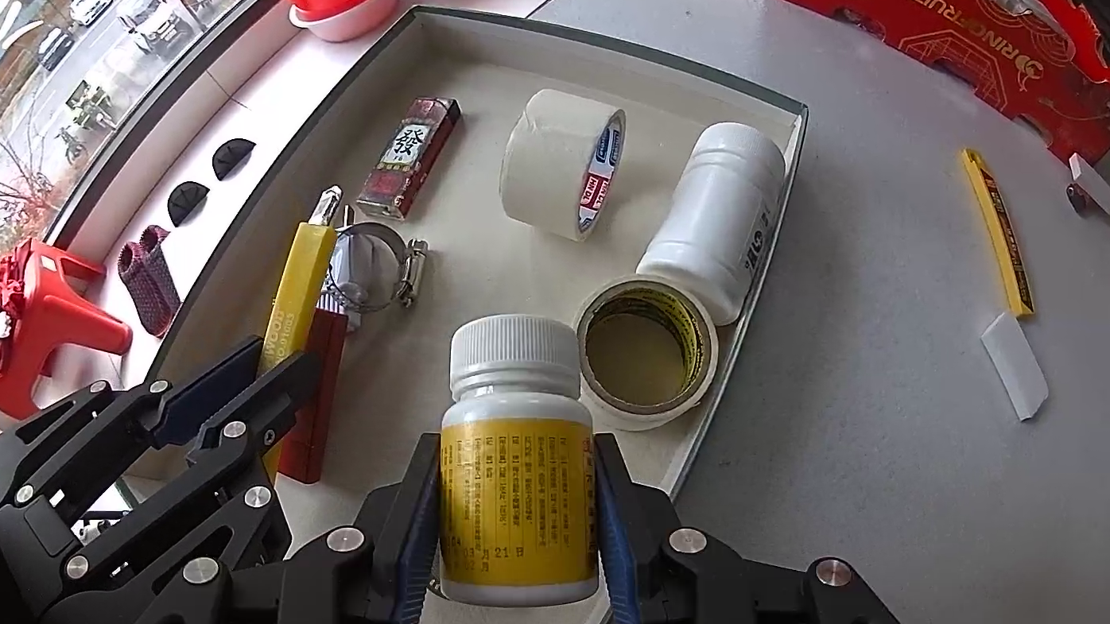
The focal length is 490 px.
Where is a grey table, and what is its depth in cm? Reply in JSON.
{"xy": [871, 455], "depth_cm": 15.2}
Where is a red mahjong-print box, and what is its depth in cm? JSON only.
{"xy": [412, 156], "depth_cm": 20.9}
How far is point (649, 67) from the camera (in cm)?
19.3
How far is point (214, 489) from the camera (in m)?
0.103
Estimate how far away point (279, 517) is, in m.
0.102
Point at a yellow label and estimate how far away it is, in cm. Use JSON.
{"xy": [518, 455], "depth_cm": 9.3}
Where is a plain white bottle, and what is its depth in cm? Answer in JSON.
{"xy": [724, 208], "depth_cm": 15.0}
